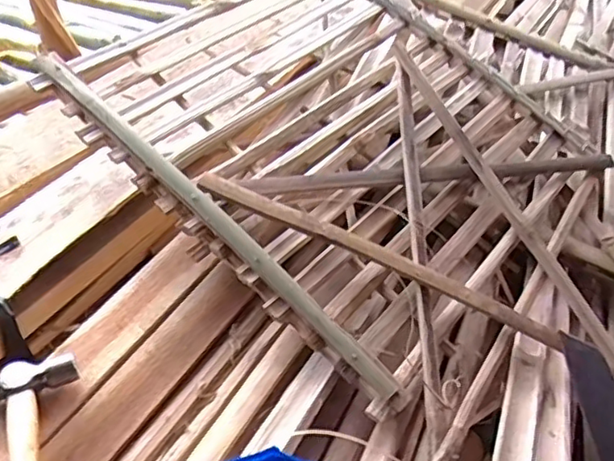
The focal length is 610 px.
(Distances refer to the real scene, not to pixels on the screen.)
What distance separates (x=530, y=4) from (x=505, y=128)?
0.52 m

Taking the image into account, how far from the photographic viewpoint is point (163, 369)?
1.791ft

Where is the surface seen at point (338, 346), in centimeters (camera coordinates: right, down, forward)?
(2.8, 10.4, 55.0)

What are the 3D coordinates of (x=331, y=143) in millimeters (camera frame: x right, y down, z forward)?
(29, -101, 720)

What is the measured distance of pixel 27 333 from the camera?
578 mm

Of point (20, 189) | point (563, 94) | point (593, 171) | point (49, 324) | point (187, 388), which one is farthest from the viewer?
point (563, 94)

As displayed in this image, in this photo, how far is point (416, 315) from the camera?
1.948 feet

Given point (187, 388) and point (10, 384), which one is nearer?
point (10, 384)

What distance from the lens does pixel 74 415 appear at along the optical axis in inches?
19.79

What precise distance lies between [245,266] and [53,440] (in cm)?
21.4

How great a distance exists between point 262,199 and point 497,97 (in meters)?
0.40

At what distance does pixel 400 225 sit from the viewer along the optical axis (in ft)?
2.11

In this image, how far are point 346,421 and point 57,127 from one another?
493 mm

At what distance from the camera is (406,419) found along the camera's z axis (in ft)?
1.77

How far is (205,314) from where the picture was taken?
587 millimetres

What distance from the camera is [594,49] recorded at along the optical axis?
1.03m

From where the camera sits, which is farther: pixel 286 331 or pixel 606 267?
pixel 606 267

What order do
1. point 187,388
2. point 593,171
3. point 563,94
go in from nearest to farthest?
point 187,388 < point 593,171 < point 563,94

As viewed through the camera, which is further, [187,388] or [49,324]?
[49,324]

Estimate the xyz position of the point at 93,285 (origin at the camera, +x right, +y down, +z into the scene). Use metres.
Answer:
(-0.220, 0.057, 0.631)

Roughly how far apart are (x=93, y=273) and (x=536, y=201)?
499 millimetres

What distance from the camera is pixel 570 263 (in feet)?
2.29

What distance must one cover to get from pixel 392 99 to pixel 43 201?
1.350 ft
